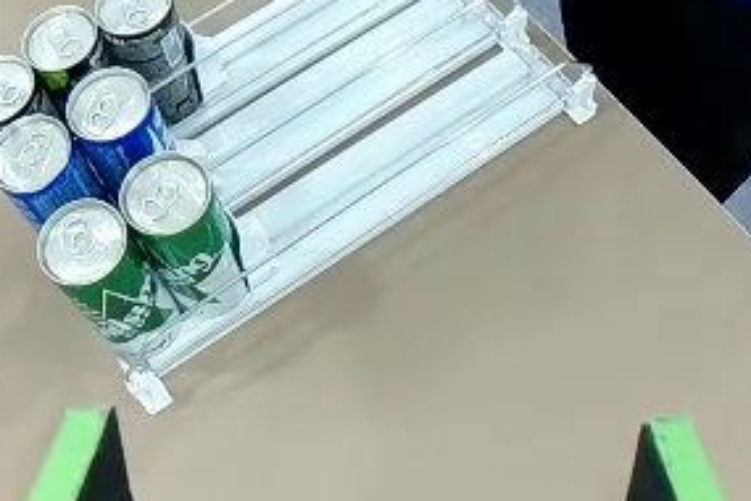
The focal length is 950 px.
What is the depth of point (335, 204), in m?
0.651
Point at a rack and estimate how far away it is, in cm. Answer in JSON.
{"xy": [367, 64], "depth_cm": 70.6}
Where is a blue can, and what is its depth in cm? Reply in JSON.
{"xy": [38, 164], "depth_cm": 52.3}
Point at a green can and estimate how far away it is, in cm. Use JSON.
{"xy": [185, 230], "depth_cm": 50.2}
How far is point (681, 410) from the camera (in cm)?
56.7
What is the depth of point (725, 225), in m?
0.626
